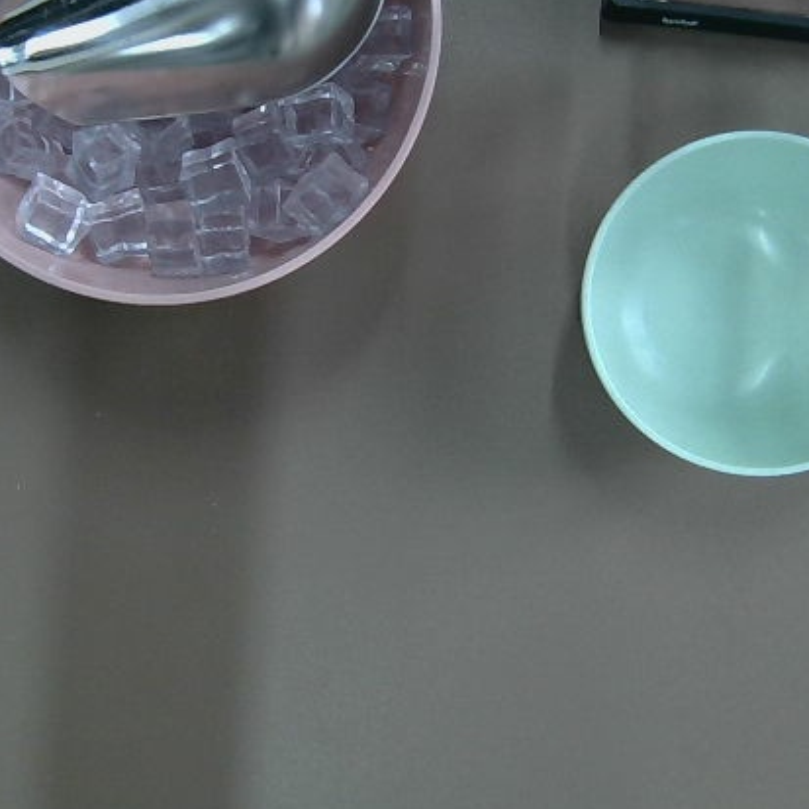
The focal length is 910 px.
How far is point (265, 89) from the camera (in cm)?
33.6
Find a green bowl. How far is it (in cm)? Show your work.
Position in the image: (757, 290)
Edges: (757, 132), (757, 475)
Span in pixels = 475 - 132 = 343 px
Actual span: about 13.7 cm
Distance = focal length * actual span / span in pixels = 910 * 13.7 / 343 = 36.3 cm
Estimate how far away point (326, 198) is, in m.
0.351
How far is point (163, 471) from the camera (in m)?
0.416
